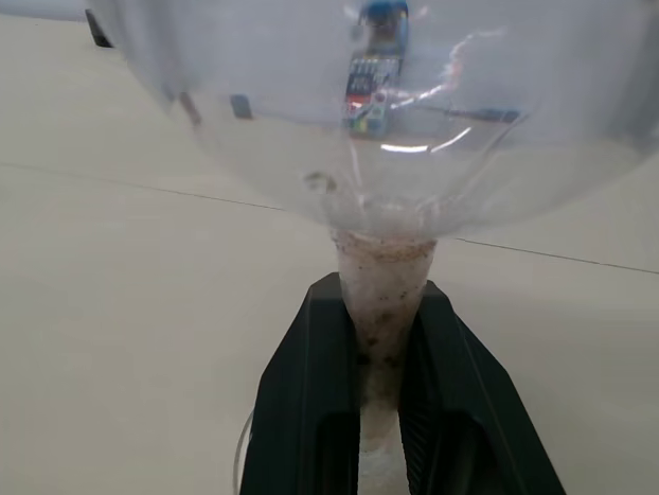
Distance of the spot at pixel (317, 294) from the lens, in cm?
7.8 centimeters
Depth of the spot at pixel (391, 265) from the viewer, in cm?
6.4 centimeters
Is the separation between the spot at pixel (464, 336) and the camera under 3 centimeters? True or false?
false
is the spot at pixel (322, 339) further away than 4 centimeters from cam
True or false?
true
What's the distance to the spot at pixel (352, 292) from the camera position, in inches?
2.7 inches
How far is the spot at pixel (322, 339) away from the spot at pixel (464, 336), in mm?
24 millimeters
